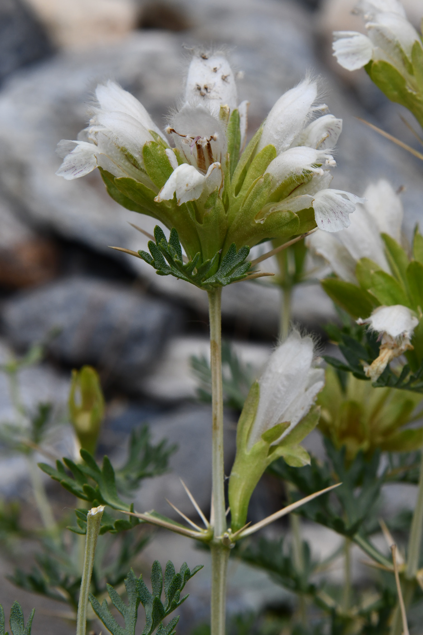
How far away does the flower cluster near (216, 162) sit from the point where this was shot? No need to be exact. Answer: ~148 mm
Compute the depth of the fuzzy flower bud near (274, 418) in camera coordinates. No need to be exact. Answer: ~166 mm
Depth of the spot at (413, 379) from the viewer? No need to be exact. Answer: ~165 mm
For this image, determine the depth of the spot at (299, 400). No need to be exact. Answer: ~167 mm
